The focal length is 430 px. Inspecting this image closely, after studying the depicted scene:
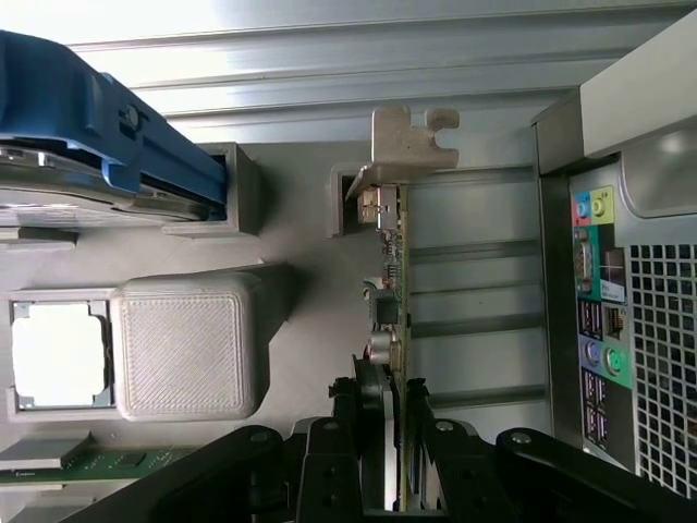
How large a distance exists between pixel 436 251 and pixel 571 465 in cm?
15.1

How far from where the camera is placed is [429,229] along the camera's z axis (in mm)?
228

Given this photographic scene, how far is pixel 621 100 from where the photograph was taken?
0.489 ft

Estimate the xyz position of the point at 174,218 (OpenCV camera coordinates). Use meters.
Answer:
(-0.070, -0.020, 0.173)

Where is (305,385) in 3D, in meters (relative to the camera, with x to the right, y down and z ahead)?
(-0.022, 0.062, 0.225)

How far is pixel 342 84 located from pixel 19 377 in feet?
0.716

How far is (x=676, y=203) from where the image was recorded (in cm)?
14.8

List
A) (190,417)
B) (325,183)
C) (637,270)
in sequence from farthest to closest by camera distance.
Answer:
(325,183) → (637,270) → (190,417)

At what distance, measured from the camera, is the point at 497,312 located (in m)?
0.230

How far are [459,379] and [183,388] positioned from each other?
17.9 centimetres

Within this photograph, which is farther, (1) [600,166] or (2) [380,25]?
(2) [380,25]

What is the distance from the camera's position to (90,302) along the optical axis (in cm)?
20.8

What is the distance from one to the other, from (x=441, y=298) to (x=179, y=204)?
0.461 ft

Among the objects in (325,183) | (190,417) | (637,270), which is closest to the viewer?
(190,417)

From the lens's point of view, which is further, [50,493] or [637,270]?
[50,493]

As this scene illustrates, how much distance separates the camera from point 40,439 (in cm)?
21.8

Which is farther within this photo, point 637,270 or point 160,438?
point 160,438

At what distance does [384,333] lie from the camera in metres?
0.150

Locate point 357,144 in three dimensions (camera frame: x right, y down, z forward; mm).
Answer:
(5, -63, 221)

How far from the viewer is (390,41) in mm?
224

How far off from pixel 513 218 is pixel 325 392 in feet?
0.447

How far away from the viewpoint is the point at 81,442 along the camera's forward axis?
21.5cm

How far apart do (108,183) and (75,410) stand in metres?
0.169
